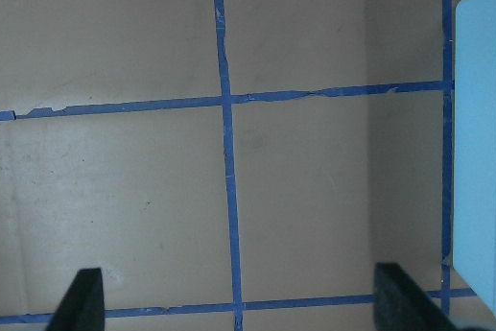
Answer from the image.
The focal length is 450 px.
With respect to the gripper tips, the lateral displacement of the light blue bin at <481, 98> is 0.258 metres to the right.
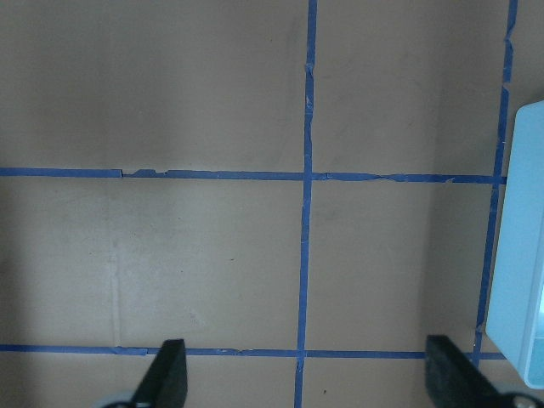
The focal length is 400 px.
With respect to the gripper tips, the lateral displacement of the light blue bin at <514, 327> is 0.265 metres to the right.
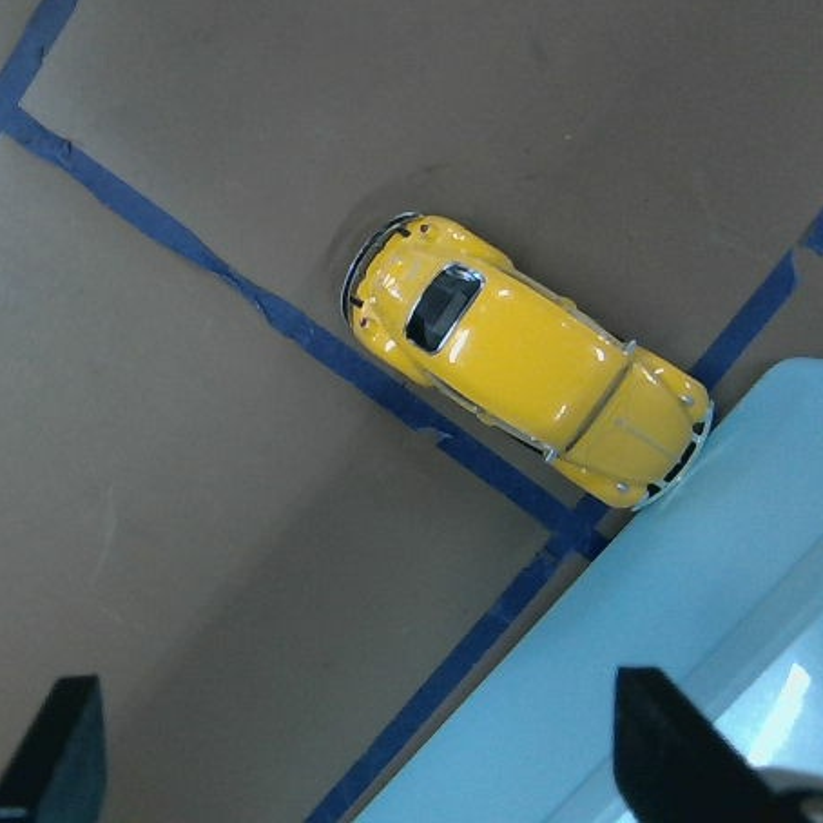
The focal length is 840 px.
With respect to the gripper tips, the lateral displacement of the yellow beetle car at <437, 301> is 0.031 metres to the right.
